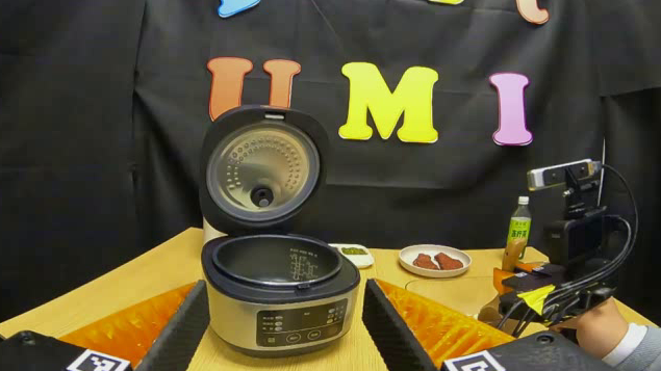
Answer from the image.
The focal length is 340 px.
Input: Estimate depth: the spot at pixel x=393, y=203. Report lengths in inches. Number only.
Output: 43.9
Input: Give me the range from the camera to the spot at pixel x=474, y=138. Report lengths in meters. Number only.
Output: 1.073
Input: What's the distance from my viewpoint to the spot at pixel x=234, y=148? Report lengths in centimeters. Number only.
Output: 48.5
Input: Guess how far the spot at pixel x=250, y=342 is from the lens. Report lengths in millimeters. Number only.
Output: 373
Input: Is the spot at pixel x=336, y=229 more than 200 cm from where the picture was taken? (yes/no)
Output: No
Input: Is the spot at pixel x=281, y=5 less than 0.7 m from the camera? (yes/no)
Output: No
